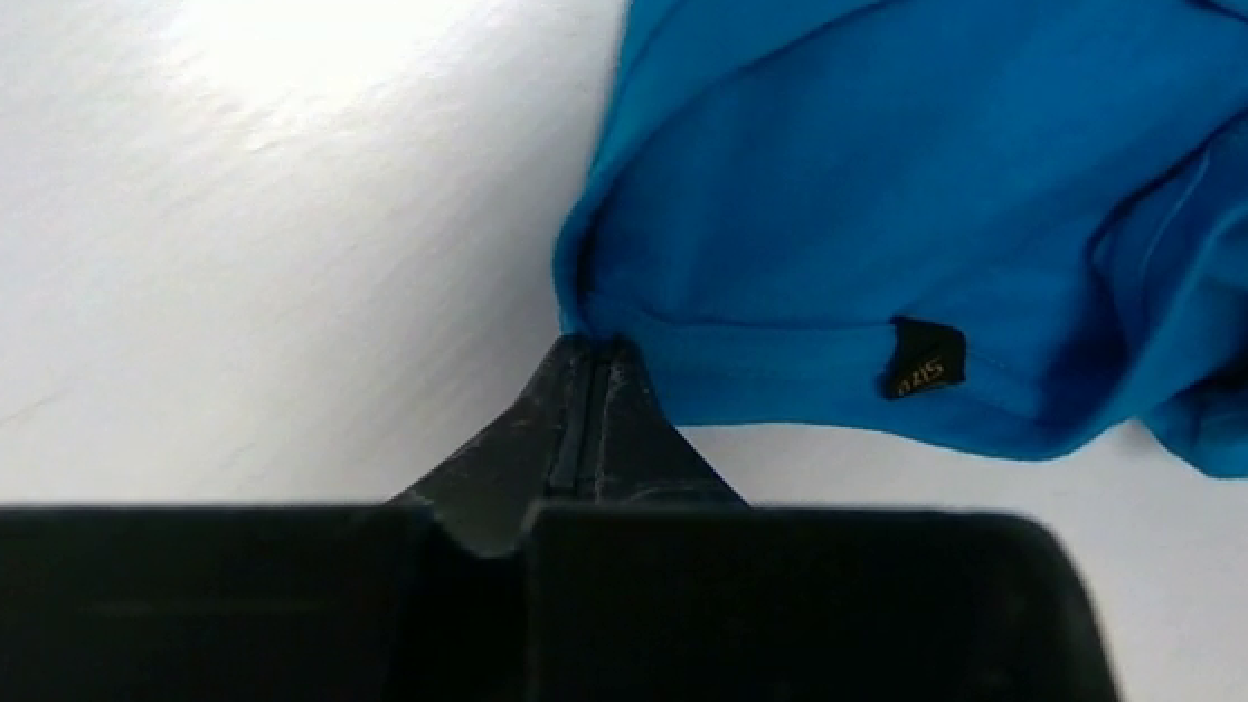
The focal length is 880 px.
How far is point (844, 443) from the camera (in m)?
0.19
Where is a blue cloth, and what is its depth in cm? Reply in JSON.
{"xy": [994, 63], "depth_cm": 16.3}
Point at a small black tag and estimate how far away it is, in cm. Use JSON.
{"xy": [929, 361], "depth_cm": 17.8}
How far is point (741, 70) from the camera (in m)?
0.16
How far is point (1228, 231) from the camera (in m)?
0.17
